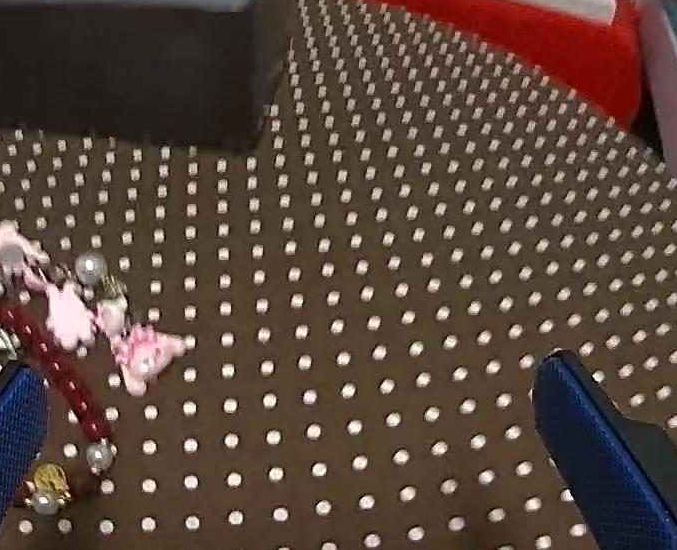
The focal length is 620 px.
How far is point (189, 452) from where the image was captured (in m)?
0.172

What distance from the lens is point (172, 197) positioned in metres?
0.236

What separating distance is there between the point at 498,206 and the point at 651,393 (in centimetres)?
9.8

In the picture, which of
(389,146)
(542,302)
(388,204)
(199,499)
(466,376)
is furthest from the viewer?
(389,146)

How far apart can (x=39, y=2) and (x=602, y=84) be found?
4.160 feet

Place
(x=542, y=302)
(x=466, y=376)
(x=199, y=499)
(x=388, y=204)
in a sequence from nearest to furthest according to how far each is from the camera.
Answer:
1. (x=199, y=499)
2. (x=466, y=376)
3. (x=542, y=302)
4. (x=388, y=204)

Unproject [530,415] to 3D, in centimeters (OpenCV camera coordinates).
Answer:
(6.1, 4.6, 18.8)

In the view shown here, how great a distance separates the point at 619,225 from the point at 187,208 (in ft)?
0.588

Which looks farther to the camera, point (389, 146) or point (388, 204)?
point (389, 146)

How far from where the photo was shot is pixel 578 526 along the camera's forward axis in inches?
6.46

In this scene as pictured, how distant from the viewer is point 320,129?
0.270 metres

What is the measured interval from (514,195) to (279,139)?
10.4cm

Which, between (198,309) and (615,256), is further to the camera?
(615,256)

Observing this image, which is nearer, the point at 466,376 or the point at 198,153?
the point at 466,376

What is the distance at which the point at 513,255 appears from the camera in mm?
231

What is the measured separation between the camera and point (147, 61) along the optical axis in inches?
8.73

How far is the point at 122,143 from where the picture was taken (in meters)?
0.255

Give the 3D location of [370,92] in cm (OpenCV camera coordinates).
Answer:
(1.6, -8.8, 29.1)

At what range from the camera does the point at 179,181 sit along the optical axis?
0.795 ft

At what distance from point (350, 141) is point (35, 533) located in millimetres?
198

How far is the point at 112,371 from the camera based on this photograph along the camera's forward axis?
186 mm

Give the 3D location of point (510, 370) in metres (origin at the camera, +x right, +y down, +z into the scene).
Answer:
(0.057, 0.032, 0.198)

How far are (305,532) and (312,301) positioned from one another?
80mm
